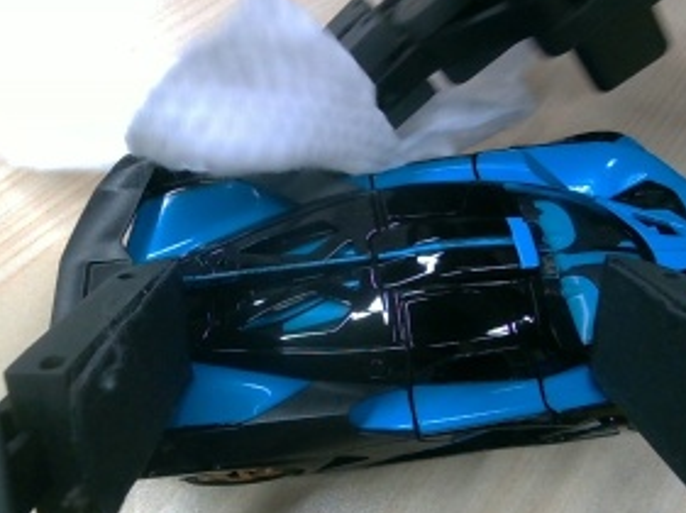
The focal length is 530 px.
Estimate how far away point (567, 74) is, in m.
0.176
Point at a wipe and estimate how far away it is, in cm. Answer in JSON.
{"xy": [257, 106], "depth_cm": 10.5}
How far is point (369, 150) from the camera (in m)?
0.120
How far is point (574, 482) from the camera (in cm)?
11.3
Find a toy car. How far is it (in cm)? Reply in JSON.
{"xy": [394, 287], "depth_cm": 10.0}
